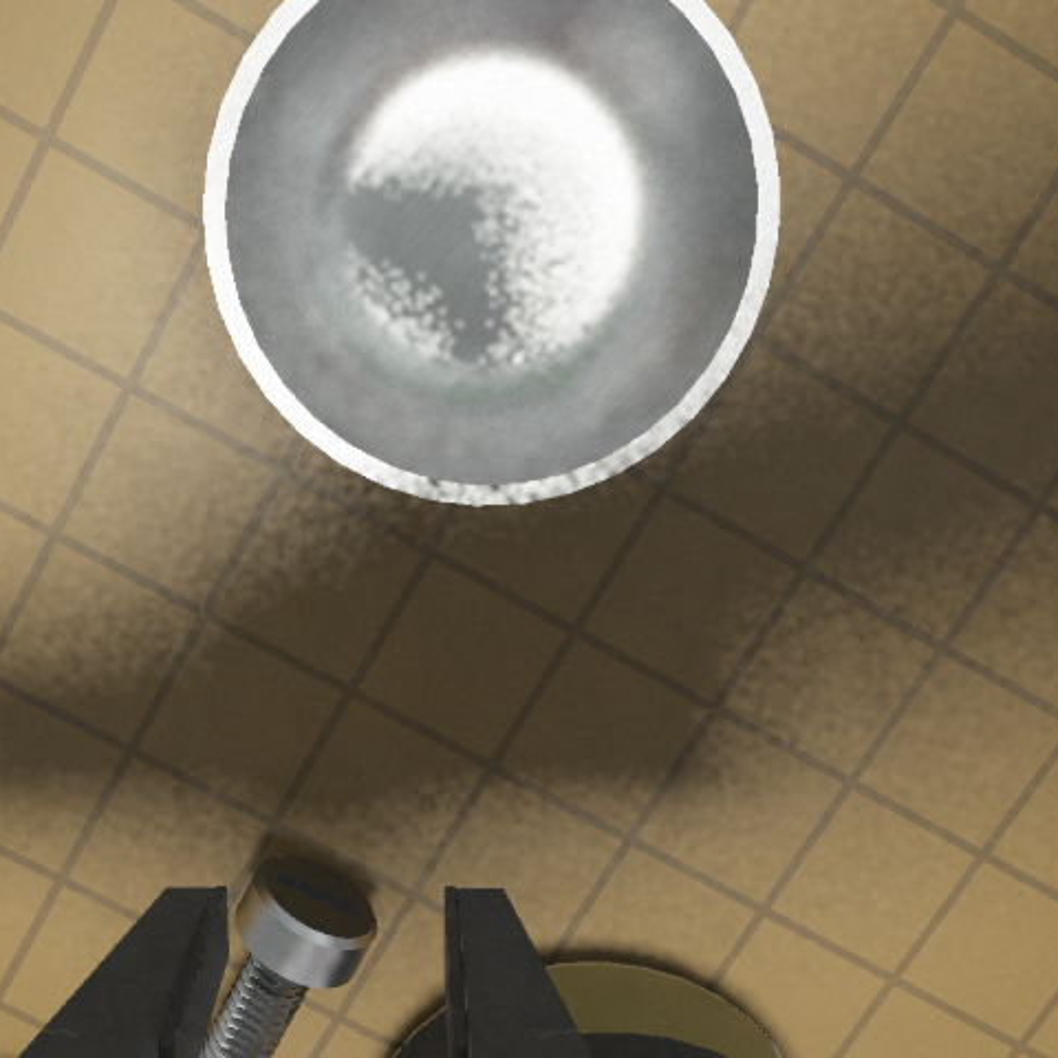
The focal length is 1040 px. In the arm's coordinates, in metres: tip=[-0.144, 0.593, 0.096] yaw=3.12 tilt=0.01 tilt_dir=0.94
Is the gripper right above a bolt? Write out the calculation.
Bolt: at (296, 942)
Going straight down, the gripper lands at: (358, 764)
Offset right in the picture: about -0.009 m
Offset up in the picture: about -0.020 m
Picture right, in the arm's axes = (cos(yaw), sin(yaw)) = (cos(3.12), sin(3.12)) = (-1.000, 0.022)
Picture up, in the arm's axes = (-sin(yaw), cos(yaw)) = (-0.022, -1.000)
Move = offset right * picture right + offset up * picture up = -0.009 * (-1.000, 0.022) + (-0.020) * (-0.022, -1.000) = (0.009, 0.020) m
Goal = tip + move = (-0.144, 0.593) + (0.009, 0.020) = (-0.135, 0.613) m
Distance to move = sqrt(0.009^2 + 0.020^2) = 0.022 m
Lined up (within 0.02 m)? 0.022 >= 0.02, so no
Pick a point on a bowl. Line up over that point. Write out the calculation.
Bowl: at (490, 232)
Going straight down, the gripper lands at: (358, 764)
Offset right in the picture: about 0.021 m
Offset up in the picture: about 0.089 m
Picture right, in the arm's axes = (cos(yaw), sin(yaw)) = (cos(3.12), sin(3.12)) = (-1.000, 0.022)
Picture up, in the arm's axes = (-sin(yaw), cos(yaw)) = (-0.022, -1.000)
Move = offset right * picture right + offset up * picture up = 0.021 * (-1.000, 0.022) + 0.089 * (-0.022, -1.000) = (-0.023, -0.089) m
Goal = tip + move = (-0.144, 0.593) + (-0.023, -0.089) = (-0.167, 0.504) m
Distance to move = sqrt((-0.023)^2 + (-0.089)^2) = 0.092 m
Lined up already (within 0.02 m)? 0.092 >= 0.02, so no
